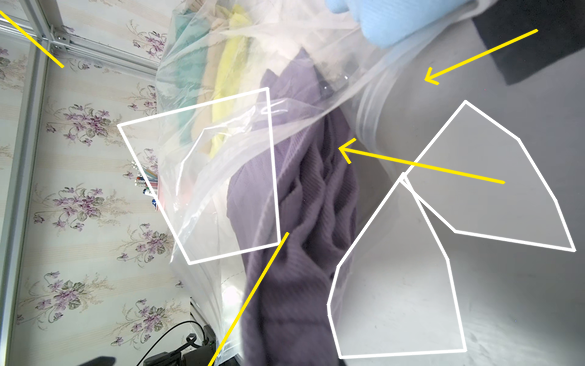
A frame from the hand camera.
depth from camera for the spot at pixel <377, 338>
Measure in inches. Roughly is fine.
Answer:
6 in
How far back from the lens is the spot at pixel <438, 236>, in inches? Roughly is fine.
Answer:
5 in
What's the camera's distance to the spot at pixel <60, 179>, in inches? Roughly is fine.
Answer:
22 in
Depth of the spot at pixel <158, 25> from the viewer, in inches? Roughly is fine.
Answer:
23 in
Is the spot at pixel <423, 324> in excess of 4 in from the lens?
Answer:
Yes
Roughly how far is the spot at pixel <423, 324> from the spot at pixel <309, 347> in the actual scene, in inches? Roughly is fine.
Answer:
4 in
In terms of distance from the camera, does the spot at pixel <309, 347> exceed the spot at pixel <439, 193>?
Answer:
No
